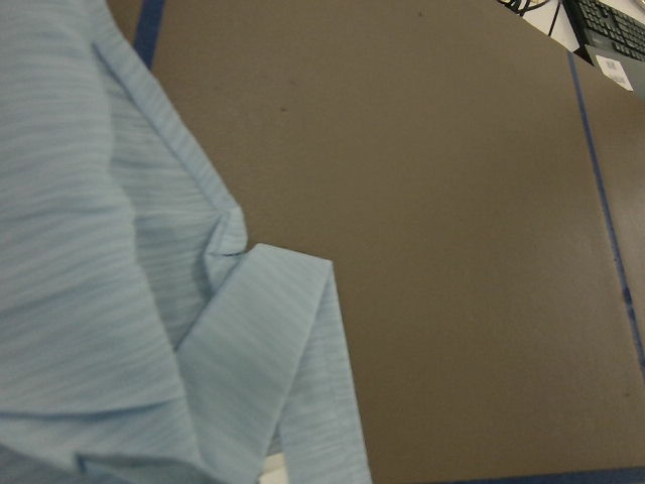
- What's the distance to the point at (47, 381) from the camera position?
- Roughly 15.1 cm.
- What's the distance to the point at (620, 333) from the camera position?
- Roughly 36.2 cm.
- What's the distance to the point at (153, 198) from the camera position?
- Roughly 19.3 cm.
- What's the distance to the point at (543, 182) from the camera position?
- Roughly 37.5 cm.
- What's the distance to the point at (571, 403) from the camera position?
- Roughly 30.0 cm.
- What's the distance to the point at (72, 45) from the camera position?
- Roughly 19.5 cm.
